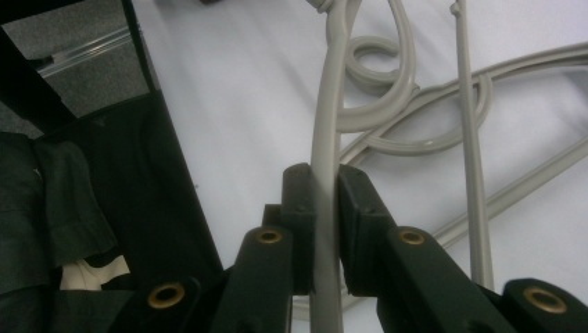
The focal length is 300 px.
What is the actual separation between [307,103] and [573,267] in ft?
0.769

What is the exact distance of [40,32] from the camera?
4.435ft

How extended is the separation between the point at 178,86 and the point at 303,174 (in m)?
0.242

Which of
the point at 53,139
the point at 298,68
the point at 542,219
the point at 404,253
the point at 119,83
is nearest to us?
the point at 404,253

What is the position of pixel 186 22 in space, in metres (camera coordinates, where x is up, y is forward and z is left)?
(0.158, 0.331, 0.118)

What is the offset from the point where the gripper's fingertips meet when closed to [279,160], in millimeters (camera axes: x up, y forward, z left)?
(12, 147, 21)

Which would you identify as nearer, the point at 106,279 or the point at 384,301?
the point at 384,301

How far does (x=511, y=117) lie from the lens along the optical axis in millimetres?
258

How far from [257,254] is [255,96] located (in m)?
0.240

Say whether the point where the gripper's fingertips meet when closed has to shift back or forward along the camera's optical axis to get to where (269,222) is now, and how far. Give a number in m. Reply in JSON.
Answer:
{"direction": "back", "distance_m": 0.032}

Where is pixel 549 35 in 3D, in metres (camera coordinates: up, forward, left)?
(0.125, 0.287, -0.245)

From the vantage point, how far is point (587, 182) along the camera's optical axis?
0.759 feet

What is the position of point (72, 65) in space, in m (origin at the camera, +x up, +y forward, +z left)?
(0.424, 1.262, 0.931)

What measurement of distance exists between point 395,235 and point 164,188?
31.5 centimetres

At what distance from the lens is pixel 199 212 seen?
0.816ft

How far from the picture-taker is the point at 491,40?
0.290 meters

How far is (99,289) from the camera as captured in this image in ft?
0.974

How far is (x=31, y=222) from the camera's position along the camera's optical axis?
28.6 centimetres

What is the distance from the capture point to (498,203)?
0.207 metres

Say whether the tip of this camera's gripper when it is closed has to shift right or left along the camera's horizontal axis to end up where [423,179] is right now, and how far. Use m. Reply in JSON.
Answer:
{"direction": "right", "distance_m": 0.096}

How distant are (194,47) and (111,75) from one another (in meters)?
1.136

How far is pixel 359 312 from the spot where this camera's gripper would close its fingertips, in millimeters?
141

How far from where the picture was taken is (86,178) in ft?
1.133

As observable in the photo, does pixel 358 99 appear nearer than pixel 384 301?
No

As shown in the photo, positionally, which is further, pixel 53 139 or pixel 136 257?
pixel 53 139

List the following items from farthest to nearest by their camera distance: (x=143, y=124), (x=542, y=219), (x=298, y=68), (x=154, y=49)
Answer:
(x=143, y=124) > (x=154, y=49) > (x=298, y=68) > (x=542, y=219)

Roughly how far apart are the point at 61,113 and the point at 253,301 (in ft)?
1.924
